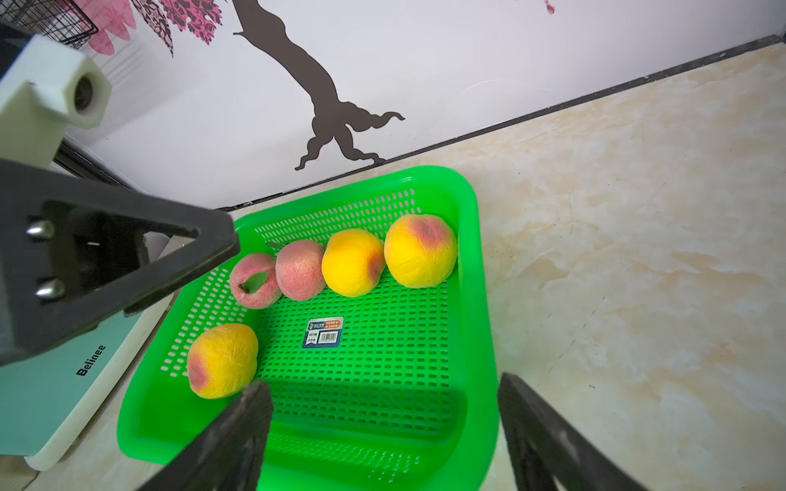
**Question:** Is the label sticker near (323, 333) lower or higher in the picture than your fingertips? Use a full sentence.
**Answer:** The label sticker near (323, 333) is higher in the picture.

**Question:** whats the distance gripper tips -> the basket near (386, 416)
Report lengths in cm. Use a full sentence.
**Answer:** The basket near (386, 416) lies roughly 20.6 centimetres from the fingertips.

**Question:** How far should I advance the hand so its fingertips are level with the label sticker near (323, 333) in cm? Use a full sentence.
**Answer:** The axial distance from the jaws to the label sticker near (323, 333) is 19.6 centimetres.

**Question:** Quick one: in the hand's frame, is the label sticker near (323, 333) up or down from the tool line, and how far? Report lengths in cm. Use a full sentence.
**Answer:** The up/down move of the end effector in its own frame that lines it up with the label sticker near (323, 333) is 16.8 centimetres down.

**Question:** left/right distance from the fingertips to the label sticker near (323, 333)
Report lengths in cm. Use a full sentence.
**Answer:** Centering the tool tip on the label sticker near (323, 333) calls for a sideways translation of 7.8 centimetres left.

